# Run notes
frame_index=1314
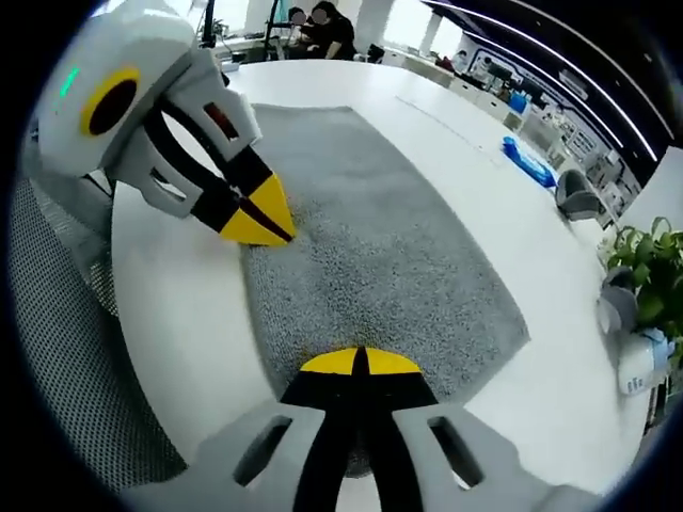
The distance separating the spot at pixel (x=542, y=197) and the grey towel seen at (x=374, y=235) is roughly 44.6 centimeters.
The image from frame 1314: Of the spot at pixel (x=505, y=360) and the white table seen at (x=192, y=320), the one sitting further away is the spot at pixel (x=505, y=360).
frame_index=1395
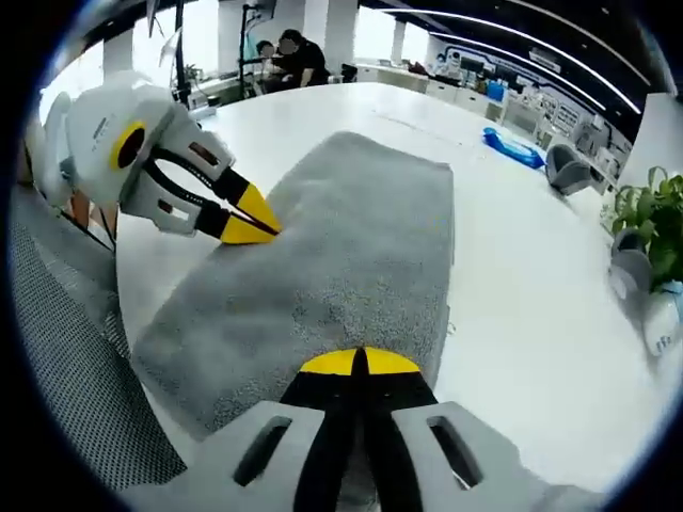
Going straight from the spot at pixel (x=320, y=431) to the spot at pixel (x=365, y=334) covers 8.0 centimeters.
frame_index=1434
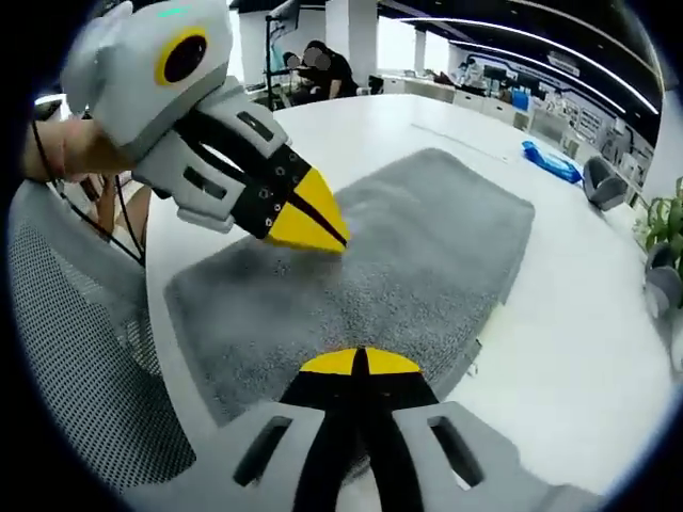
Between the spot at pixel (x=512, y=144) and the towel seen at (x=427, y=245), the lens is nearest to the towel seen at (x=427, y=245).
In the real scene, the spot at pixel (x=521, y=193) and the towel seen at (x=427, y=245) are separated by 22.8 centimeters, point to point.
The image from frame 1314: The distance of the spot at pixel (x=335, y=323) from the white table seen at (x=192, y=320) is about 9.2 centimeters.
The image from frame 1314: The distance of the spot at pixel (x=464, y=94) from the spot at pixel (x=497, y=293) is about 281.4 centimeters.
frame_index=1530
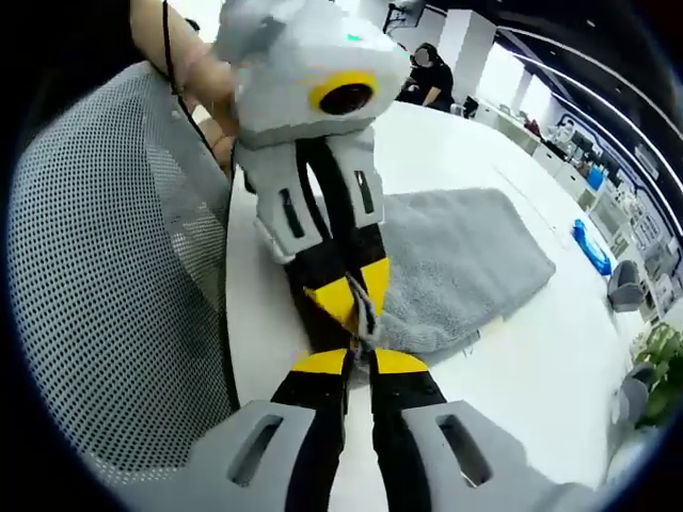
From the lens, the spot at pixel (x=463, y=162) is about 42.2 centimeters away.
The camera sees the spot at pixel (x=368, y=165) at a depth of 13.5 centimeters.
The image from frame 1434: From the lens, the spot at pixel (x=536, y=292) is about 14.8 centimeters away.
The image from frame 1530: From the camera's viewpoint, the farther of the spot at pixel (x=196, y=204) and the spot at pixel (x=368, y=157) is the spot at pixel (x=196, y=204).
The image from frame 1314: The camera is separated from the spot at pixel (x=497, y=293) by 16.3 centimeters.
